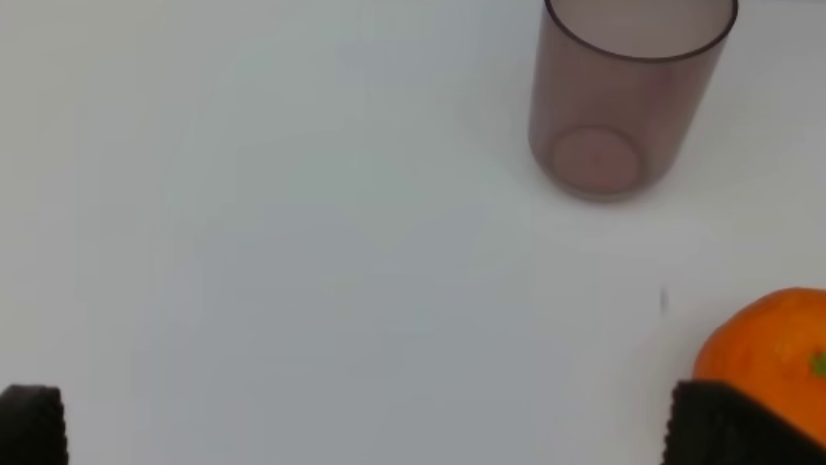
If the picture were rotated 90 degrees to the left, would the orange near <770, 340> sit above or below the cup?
above

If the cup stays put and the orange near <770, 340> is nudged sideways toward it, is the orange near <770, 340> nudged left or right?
left

